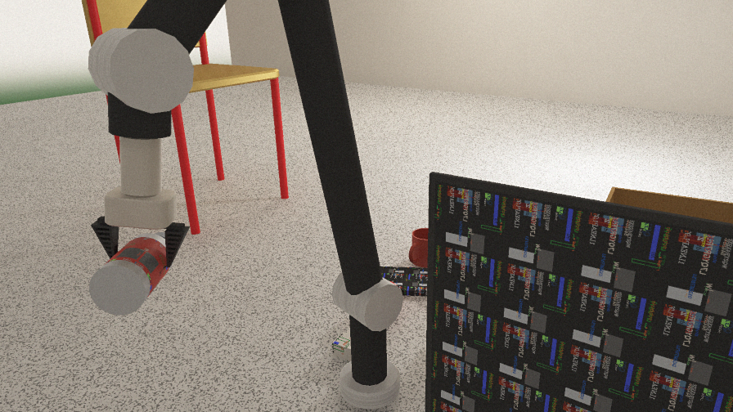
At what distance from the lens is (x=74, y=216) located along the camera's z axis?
5.913 ft

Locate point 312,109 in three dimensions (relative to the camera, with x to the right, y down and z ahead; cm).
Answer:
(-7.3, -13.1, 70.3)

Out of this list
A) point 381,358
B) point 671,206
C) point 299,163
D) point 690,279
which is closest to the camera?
point 690,279

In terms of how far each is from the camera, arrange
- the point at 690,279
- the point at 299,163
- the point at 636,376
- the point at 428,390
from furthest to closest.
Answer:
1. the point at 299,163
2. the point at 428,390
3. the point at 636,376
4. the point at 690,279

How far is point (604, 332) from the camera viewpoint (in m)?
0.56

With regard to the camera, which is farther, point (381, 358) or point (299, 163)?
point (299, 163)

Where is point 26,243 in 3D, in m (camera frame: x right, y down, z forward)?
(-1.044, 0.114, 1.603)

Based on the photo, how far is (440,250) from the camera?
653 mm

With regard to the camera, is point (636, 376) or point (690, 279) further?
point (636, 376)

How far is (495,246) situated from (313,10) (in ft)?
1.19

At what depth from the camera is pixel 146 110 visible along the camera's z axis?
1.753ft

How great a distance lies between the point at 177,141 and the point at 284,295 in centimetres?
59.3

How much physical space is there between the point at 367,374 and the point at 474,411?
247mm

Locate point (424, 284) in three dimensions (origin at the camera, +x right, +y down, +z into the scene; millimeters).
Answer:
(143, 193, 1274)

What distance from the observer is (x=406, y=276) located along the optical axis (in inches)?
51.75

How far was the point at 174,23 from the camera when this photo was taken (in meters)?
0.54

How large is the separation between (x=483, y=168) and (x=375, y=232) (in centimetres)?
77.2

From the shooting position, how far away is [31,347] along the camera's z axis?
110.2 cm

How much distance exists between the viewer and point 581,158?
226.9 cm

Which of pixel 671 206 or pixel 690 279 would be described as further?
pixel 671 206

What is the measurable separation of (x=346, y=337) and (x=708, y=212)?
870mm

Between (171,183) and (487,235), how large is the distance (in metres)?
1.77

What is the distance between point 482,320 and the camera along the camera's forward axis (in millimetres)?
650
